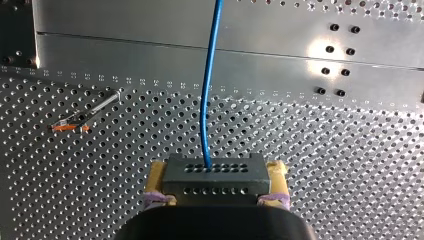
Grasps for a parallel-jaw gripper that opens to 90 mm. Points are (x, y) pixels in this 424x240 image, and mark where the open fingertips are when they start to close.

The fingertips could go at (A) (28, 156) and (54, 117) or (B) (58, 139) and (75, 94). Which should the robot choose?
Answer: B

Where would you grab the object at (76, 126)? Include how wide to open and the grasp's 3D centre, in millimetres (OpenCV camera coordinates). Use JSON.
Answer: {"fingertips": [[44, 120], [115, 120]], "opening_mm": 76, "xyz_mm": [-145, -9, 328]}

